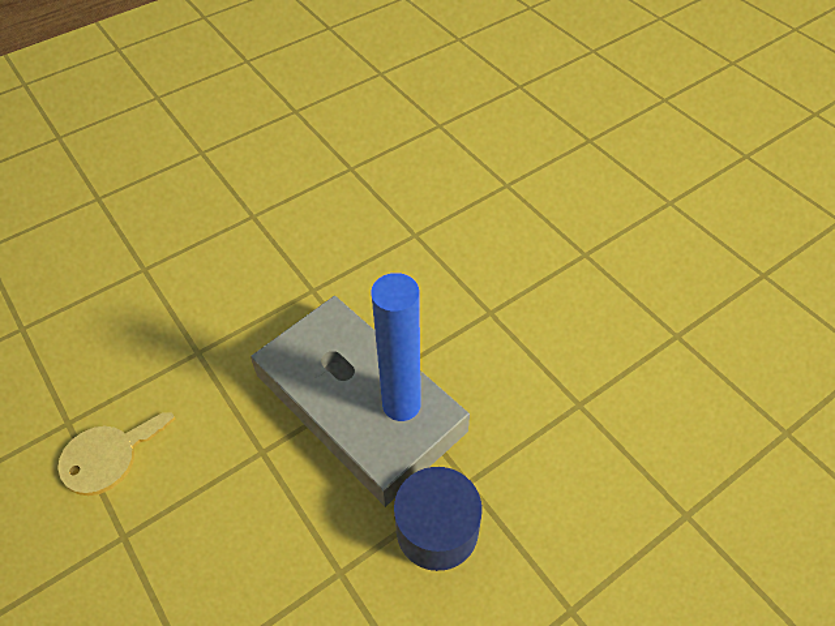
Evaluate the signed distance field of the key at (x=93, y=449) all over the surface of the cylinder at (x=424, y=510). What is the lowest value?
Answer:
Roughly 0.098 m.
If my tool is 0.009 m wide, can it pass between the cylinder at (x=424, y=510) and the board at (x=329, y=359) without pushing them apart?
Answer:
No.
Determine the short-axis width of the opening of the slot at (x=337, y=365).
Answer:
Roughly 0.009 m.
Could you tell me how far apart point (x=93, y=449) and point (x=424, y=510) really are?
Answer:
Roughly 0.132 m.
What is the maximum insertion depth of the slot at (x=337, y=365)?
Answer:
Roughly 0.008 m.
